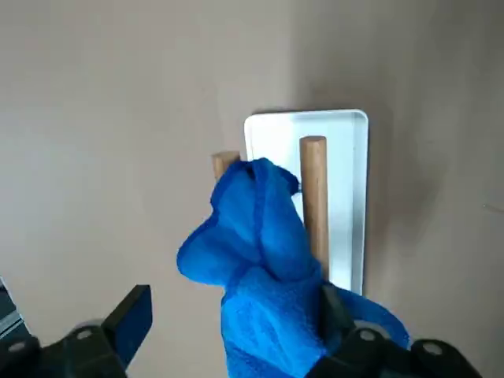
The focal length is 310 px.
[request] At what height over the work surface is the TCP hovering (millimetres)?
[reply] About 158 millimeters.
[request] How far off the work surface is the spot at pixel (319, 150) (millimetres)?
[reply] About 104 millimeters.
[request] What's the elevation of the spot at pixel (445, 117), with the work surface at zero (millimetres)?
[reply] About 0 millimeters.
